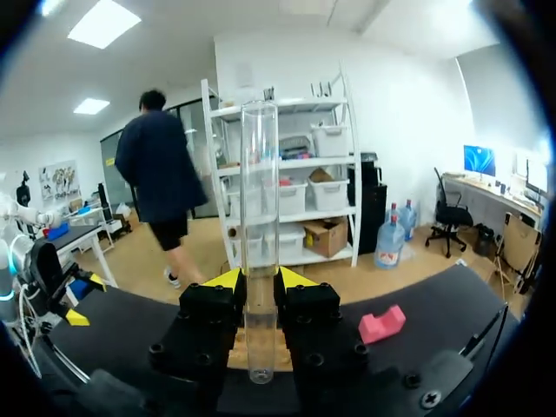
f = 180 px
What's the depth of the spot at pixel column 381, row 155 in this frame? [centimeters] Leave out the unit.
169.4
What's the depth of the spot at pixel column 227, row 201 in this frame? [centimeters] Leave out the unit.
161.4
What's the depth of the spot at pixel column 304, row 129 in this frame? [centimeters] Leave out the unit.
170.4
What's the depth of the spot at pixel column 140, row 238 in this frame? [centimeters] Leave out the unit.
265.4
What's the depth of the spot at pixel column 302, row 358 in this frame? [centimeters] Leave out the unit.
4.5
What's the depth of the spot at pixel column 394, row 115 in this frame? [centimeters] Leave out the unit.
152.9
